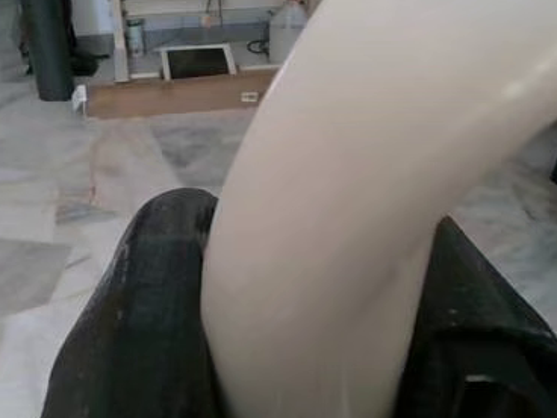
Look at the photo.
(1) Depth of the point at [532, 62] from the viewer?
(A) 37 millimetres
(B) 64 millimetres
(C) 21 millimetres
(D) 12 millimetres
Solution: (B)
(2) Need to know the nearer one: the point at [61, 265] or the point at [539, 121].
(A) the point at [61, 265]
(B) the point at [539, 121]
Solution: (B)
(3) How distant is the point at [236, 397] from the point at [553, 108]?
(A) 48 millimetres
(B) 29 millimetres
Solution: (A)
